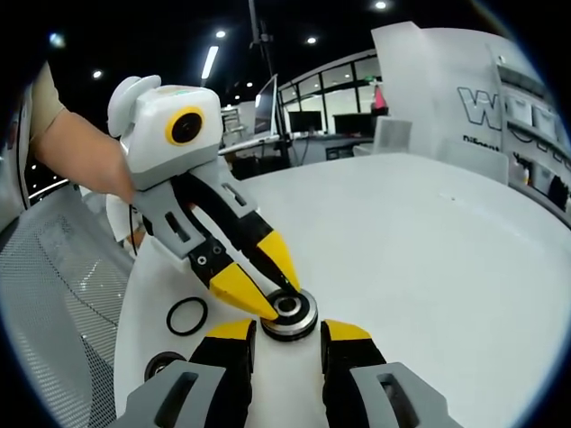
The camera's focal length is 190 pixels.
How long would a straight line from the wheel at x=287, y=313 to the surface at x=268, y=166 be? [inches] 92.0 inches.
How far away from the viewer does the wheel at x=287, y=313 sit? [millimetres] 116 millimetres.
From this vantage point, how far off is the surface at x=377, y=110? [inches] 72.2 inches.
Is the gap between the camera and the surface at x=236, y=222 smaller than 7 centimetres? Nope.
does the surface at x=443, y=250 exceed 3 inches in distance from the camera Yep.
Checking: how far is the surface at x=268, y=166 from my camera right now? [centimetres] 234.4 centimetres.
